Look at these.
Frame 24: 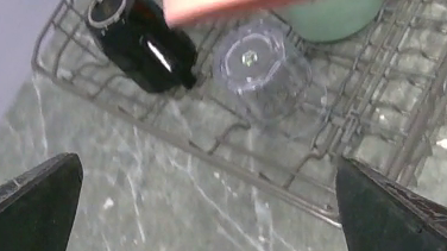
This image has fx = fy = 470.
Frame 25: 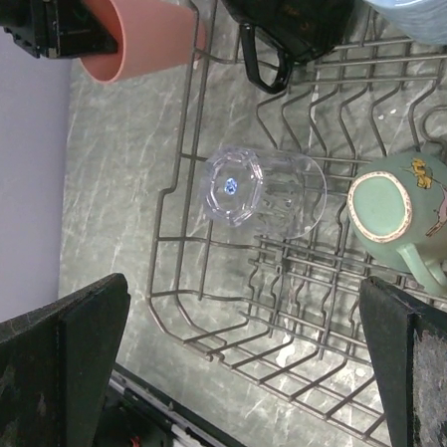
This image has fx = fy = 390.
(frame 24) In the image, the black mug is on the left.
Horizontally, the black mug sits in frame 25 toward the right.
